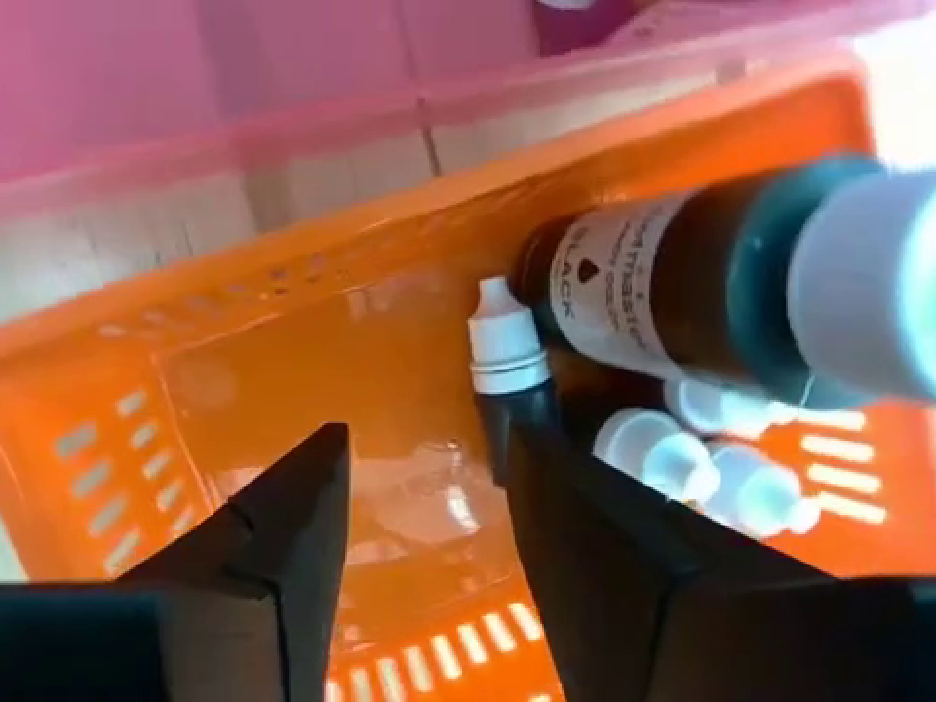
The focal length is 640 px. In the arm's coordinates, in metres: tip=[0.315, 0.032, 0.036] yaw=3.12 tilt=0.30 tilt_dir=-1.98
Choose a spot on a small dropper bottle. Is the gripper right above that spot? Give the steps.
Small dropper bottle: at (507, 381)
Going straight down, the gripper lands at: (403, 409)
Offset right in the picture: about 0.021 m
Offset up in the picture: about 0.009 m
Picture right, in the arm's axes = (cos(yaw), sin(yaw)) = (cos(3.12), sin(3.12)) = (-1.000, 0.022)
Picture up, in the arm's axes = (-sin(yaw), cos(yaw)) = (-0.022, -1.000)
Move = offset right * picture right + offset up * picture up = 0.021 * (-1.000, 0.022) + 0.009 * (-0.022, -1.000) = (-0.021, -0.009) m
Target = tip + move = (0.315, 0.032) + (-0.021, -0.009) = (0.294, 0.023) m
Distance to move = sqrt((-0.021)^2 + (-0.009)^2) = 0.023 m
Lined up (within 0.02 m)? 0.023 >= 0.02, so no
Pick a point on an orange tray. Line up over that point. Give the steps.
Orange tray: at (53, 422)
Going straight down, the gripper lands at: (403, 409)
Offset right in the picture: about -0.063 m
Offset up in the picture: about 0.007 m (as if seen from straight overhead; perspective puts the point's pixel below the landing spot)
Picture right, in the arm's axes = (cos(yaw), sin(yaw)) = (cos(3.12), sin(3.12)) = (-1.000, 0.022)
Picture up, in the arm's axes = (-sin(yaw), cos(yaw)) = (-0.022, -1.000)
Move = offset right * picture right + offset up * picture up = -0.063 * (-1.000, 0.022) + 0.007 * (-0.022, -1.000) = (0.063, -0.008) m
Target = tip + move = (0.315, 0.032) + (0.063, -0.008) = (0.378, 0.024) m
Distance to move = sqrt(0.063^2 + (-0.008)^2) = 0.064 m
Lined up before moving (within 0.02 m)? 0.064 >= 0.02, so no
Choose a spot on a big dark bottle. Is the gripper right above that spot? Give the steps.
Big dark bottle: at (677, 293)
Going straight down, the gripper lands at: (403, 409)
Offset right in the picture: about 0.030 m
Offset up in the picture: about 0.028 m
Picture right, in the arm's axes = (cos(yaw), sin(yaw)) = (cos(3.12), sin(3.12)) = (-1.000, 0.022)
Picture up, in the arm's axes = (-sin(yaw), cos(yaw)) = (-0.022, -1.000)
Move = offset right * picture right + offset up * picture up = 0.030 * (-1.000, 0.022) + 0.028 * (-0.022, -1.000) = (-0.031, -0.027) m
Target = tip + move = (0.315, 0.032) + (-0.031, -0.027) = (0.284, 0.005) m
Distance to move = sqrt((-0.031)^2 + (-0.027)^2) = 0.041 m
Lined up (within 0.02 m)? 0.041 >= 0.02, so no
